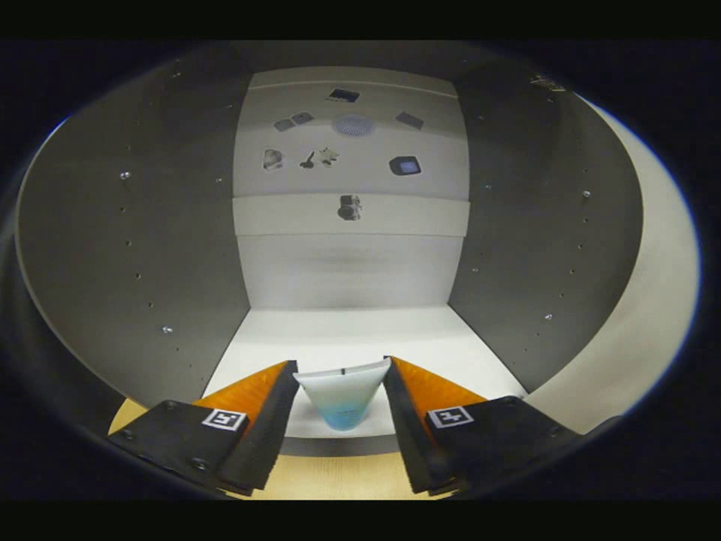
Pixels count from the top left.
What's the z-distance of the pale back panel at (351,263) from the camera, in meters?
0.421 m.
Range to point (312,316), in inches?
16.1 in.
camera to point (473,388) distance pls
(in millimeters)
252 mm.
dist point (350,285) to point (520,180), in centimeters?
33.7 cm.
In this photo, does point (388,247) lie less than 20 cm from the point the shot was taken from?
No.
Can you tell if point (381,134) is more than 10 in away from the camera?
Yes.
